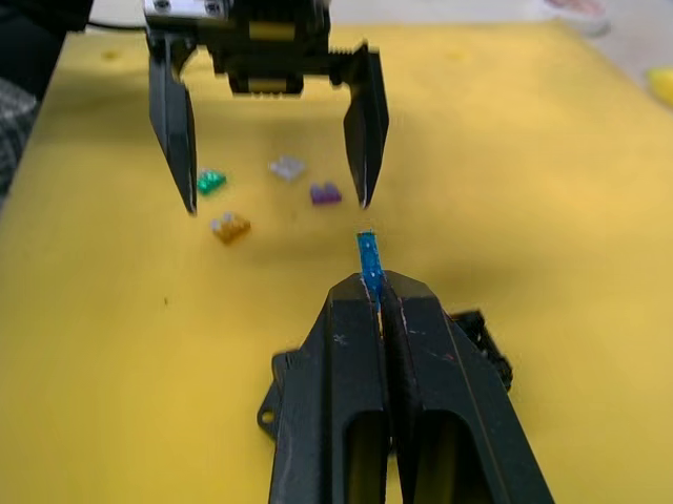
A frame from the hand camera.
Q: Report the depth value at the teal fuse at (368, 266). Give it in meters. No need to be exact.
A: 0.10 metres.
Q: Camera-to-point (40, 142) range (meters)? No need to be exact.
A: 0.27 metres.
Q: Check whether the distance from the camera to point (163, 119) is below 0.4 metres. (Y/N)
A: Y.
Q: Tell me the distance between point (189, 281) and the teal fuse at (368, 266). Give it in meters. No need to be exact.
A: 0.14 metres.
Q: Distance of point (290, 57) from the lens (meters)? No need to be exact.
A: 0.20 metres.
